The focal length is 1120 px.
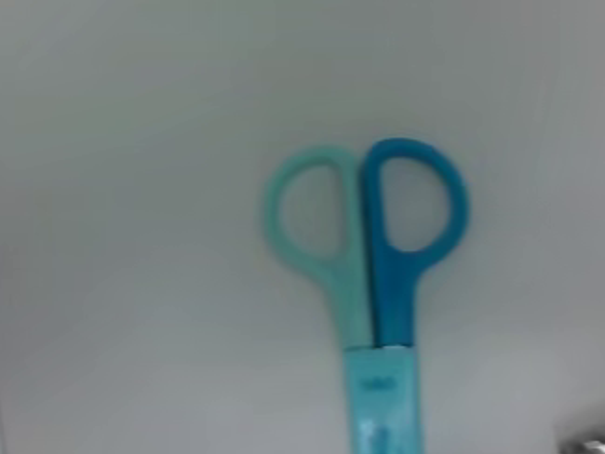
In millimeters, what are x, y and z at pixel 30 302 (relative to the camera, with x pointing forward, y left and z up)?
(300, 72, -20)

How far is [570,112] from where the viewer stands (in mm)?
294

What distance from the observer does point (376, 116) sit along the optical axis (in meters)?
0.30

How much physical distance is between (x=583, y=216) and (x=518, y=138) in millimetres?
26

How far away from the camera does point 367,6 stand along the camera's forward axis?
1.008 feet

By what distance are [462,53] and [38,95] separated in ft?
0.39

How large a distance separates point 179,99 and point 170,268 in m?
0.05

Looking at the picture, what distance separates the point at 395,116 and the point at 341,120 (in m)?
0.01

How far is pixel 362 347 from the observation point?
0.941 feet

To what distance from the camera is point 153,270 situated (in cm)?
29.8

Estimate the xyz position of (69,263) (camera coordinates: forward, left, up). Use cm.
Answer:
(30.1, 6.2, -1.0)

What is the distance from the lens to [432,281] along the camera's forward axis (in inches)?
11.40

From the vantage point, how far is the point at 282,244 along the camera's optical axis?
295mm

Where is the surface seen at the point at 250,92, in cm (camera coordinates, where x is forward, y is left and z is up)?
(30.5, 1.4, 3.7)

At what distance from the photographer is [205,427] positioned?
0.29 m

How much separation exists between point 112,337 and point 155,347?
0.46 inches

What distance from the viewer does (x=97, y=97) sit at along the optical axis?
310 millimetres

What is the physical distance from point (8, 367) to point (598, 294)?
152 mm
